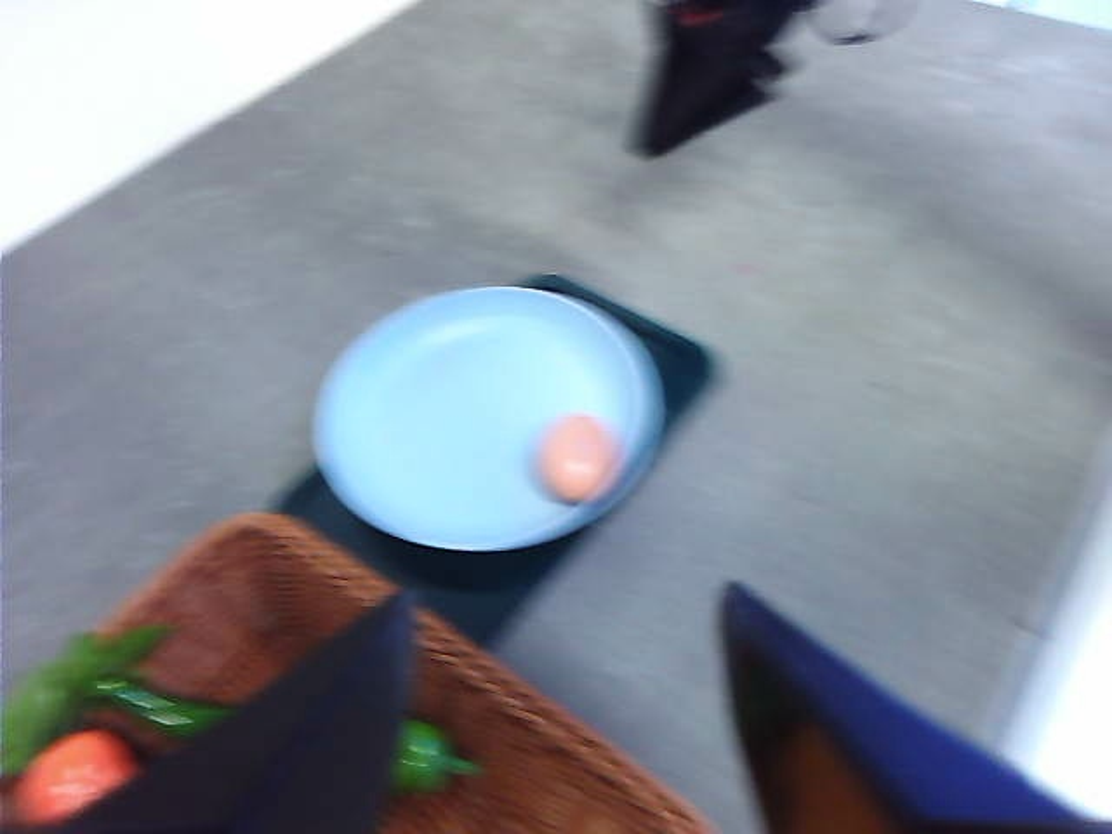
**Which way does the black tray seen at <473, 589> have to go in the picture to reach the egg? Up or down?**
up

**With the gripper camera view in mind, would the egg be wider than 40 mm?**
yes

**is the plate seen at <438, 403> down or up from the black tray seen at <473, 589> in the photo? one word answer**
up

